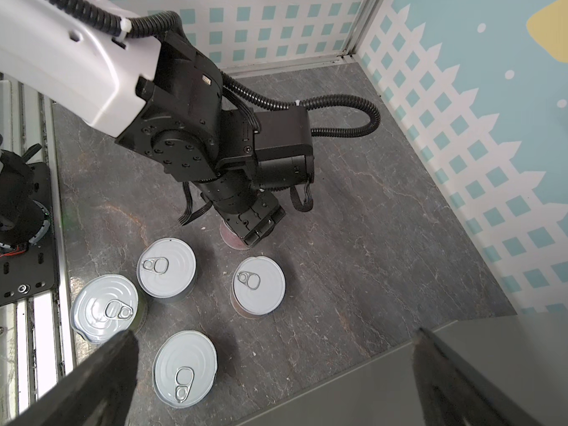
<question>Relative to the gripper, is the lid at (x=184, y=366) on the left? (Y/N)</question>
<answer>Y</answer>
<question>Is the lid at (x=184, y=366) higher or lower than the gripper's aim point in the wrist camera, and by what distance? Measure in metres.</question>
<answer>Approximately 0.240 m down.</answer>
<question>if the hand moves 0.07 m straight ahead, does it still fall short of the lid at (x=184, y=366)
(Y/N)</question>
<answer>Y</answer>
